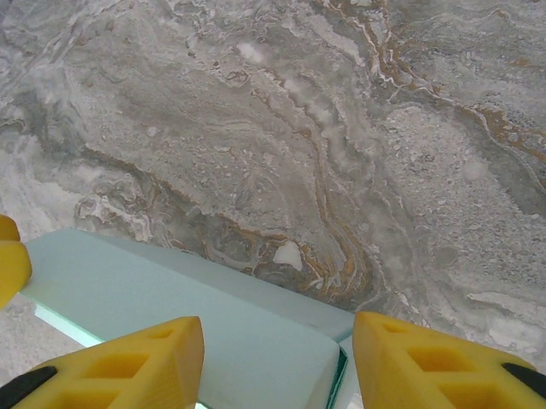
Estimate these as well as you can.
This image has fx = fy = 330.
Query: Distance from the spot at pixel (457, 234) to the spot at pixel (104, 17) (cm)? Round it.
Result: Just about 43 cm.
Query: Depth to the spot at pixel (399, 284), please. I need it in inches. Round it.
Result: I'd say 8 in.
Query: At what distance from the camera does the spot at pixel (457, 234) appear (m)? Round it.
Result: The spot at pixel (457, 234) sits about 0.19 m away.
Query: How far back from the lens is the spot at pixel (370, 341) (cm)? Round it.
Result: It's roughly 8 cm from the lens.
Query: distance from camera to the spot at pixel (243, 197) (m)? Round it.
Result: It's 0.25 m away.
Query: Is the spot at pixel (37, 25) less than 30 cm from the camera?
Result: no
